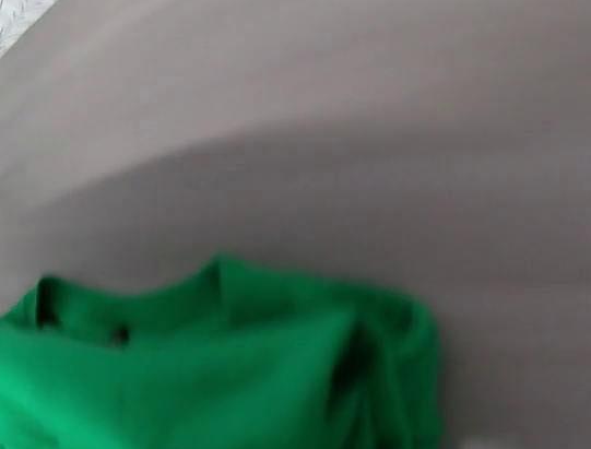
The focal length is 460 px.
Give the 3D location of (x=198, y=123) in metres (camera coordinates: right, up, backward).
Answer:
(-0.034, 0.035, -0.157)

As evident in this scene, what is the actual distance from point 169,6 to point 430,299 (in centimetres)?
15.7

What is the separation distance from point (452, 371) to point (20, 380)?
11.8cm

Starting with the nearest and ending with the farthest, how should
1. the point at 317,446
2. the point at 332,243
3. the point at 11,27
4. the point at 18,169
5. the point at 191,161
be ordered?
1. the point at 317,446
2. the point at 332,243
3. the point at 191,161
4. the point at 18,169
5. the point at 11,27

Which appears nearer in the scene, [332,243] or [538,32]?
[538,32]

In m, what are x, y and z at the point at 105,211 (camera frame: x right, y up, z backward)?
(-0.082, 0.006, -0.187)

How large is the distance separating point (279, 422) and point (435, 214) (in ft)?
0.201

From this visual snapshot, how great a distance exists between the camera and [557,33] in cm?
9.1

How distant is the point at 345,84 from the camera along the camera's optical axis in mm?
124

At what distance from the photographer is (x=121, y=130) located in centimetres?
18.6

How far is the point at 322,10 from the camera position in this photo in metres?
0.131

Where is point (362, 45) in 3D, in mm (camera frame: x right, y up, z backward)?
(19, 51, -122)

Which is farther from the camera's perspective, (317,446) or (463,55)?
(463,55)

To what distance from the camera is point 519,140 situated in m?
0.097

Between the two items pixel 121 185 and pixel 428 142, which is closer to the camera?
pixel 428 142

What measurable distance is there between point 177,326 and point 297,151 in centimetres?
6.9

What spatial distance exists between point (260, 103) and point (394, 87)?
0.148ft

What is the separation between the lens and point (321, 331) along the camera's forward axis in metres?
0.097

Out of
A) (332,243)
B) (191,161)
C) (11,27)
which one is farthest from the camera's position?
(11,27)

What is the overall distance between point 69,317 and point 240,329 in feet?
0.358

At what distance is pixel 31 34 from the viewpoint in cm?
28.0

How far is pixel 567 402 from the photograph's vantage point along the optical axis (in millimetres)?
84

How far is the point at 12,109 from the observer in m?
0.280
